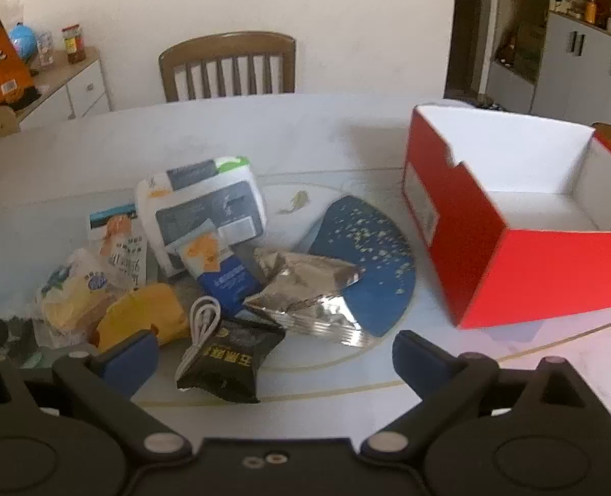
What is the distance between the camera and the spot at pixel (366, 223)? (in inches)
15.6 inches.
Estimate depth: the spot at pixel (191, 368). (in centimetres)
23.1 centimetres.
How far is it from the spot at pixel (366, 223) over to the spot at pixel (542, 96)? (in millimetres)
2556 millimetres.
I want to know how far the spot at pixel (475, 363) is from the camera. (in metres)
0.086 metres.
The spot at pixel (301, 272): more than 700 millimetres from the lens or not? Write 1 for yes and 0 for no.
0
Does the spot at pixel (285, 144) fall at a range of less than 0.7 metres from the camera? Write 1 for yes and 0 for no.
1
